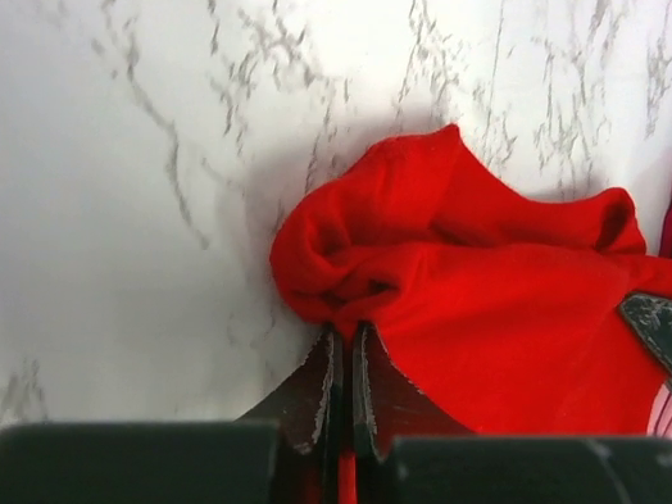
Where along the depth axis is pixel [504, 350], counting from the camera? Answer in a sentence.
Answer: Seen from the camera, pixel [504, 350] lies at a depth of 18.6 cm.
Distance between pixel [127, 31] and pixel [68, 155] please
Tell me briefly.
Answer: The 3D distance between pixel [127, 31] and pixel [68, 155] comes to 2.9 cm.
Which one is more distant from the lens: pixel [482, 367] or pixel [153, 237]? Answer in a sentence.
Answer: In terms of distance to the camera, between pixel [482, 367] and pixel [153, 237] the larger belongs to pixel [482, 367].
